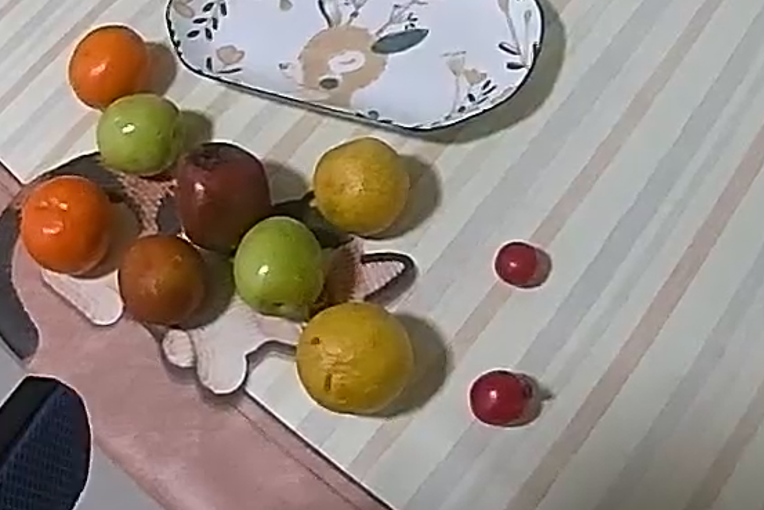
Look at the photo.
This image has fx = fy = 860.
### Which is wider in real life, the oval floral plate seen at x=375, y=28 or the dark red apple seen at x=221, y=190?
the oval floral plate

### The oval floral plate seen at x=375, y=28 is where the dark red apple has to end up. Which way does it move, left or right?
right

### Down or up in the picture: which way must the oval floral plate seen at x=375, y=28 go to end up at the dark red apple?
down

